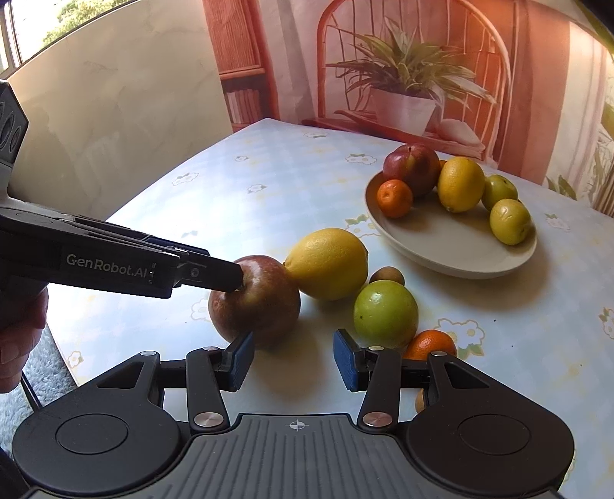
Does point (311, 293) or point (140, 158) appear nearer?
point (311, 293)

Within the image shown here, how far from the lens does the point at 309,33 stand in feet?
1.54

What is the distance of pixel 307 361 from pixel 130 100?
1034 mm

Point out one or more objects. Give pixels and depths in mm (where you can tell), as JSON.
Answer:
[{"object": "small brown fruit", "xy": [388, 276]}, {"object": "apple", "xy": [261, 307], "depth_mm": 173}, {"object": "mandarin", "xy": [432, 344], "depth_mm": 161}]

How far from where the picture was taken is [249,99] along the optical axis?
0.68 m

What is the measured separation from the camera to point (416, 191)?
287mm

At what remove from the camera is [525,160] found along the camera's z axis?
0.40m

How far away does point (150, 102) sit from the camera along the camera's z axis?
0.79m

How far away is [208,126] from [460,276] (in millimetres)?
1011

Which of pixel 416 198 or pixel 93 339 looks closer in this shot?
pixel 93 339

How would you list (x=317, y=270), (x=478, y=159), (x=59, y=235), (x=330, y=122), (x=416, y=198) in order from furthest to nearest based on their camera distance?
1. (x=330, y=122)
2. (x=478, y=159)
3. (x=416, y=198)
4. (x=317, y=270)
5. (x=59, y=235)

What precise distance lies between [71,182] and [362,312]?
1.18 metres

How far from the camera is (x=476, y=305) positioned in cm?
20.8

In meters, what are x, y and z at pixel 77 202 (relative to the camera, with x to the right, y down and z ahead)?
(-0.884, -0.264, 0.895)

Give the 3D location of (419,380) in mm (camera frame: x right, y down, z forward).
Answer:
(41, 37, 83)

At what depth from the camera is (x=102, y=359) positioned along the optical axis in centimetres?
21.3

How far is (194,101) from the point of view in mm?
855

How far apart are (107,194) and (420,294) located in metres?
1.16
